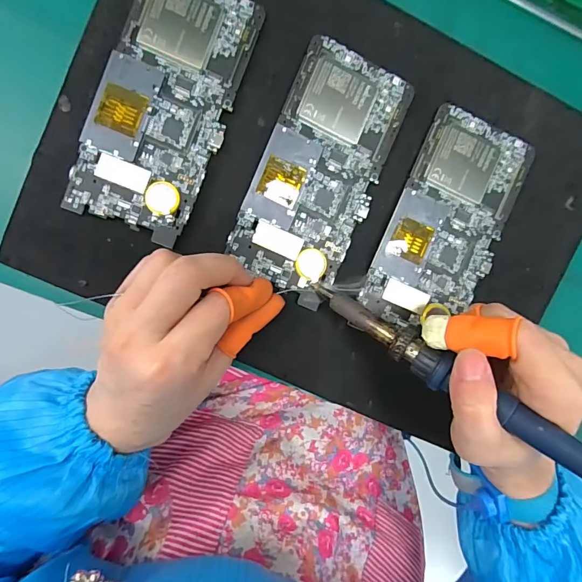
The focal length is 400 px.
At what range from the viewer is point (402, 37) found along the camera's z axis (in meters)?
0.251

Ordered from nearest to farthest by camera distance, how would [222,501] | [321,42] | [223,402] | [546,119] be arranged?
[321,42], [546,119], [222,501], [223,402]

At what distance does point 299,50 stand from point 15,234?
20.6cm

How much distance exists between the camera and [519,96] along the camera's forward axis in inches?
10.32

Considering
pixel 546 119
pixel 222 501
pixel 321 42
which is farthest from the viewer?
pixel 222 501

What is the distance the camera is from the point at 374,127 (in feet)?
0.823

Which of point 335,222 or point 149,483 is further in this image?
point 149,483

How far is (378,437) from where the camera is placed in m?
0.402

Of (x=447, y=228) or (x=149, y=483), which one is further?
(x=149, y=483)

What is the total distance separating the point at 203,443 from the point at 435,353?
0.740 ft

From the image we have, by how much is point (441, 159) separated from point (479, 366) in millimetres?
137

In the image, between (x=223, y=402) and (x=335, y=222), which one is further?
(x=223, y=402)

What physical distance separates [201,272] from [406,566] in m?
0.355

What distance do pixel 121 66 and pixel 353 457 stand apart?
374mm

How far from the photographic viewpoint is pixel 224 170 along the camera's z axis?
24.7cm

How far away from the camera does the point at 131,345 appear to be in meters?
0.187

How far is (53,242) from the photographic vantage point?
240mm

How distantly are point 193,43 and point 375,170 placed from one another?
0.133 meters

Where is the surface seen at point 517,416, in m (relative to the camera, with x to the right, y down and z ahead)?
(0.107, 0.059, 0.187)

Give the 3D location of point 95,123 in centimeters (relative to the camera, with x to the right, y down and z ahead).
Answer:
(-11.3, -9.7, 22.8)

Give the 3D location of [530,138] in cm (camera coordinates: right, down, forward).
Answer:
(15.9, -10.1, 26.2)

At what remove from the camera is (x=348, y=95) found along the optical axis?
0.243m

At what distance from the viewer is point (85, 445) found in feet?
0.710
